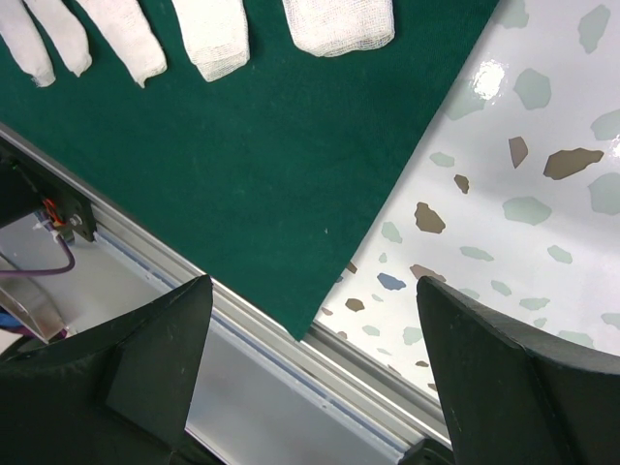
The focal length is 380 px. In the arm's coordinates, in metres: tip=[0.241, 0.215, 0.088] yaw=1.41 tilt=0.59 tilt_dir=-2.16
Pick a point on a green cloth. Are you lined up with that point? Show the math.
Green cloth: at (262, 170)
Where the gripper would land: (390, 198)
Offset right in the image ≈ -0.085 m
Offset up in the image ≈ -0.006 m (measured parallel to the ground, though from here the point appears above the landing spot)
Image right, in the arm's axes = (cos(yaw), sin(yaw)) = (cos(1.41), sin(1.41)) = (0.160, 0.987)
Image up, in the arm's axes = (-sin(yaw), cos(yaw)) = (-0.987, 0.160)
Move = offset right × image right + offset up × image up = -0.085 × (0.160, 0.987) + (-0.006) × (-0.987, 0.160) = (-0.008, -0.085) m
Target = tip + move = (0.241, 0.215) + (-0.008, -0.085) = (0.233, 0.130) m
Distance to move = √((-0.008)² + (-0.085)²) = 0.085 m
Lined up (within 0.02 m)? 0.085 ≥ 0.02, so no
